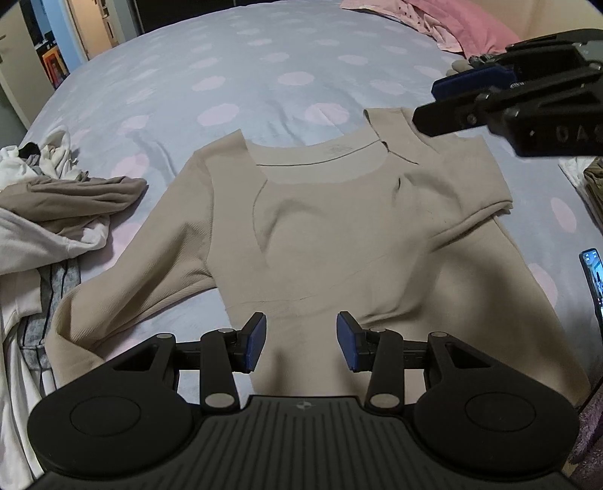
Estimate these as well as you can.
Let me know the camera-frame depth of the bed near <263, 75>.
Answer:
approx. 47.5 cm
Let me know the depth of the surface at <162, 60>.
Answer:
approx. 59.0 cm
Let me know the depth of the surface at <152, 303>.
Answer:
approx. 23.8 cm
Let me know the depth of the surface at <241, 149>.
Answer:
approx. 33.4 cm
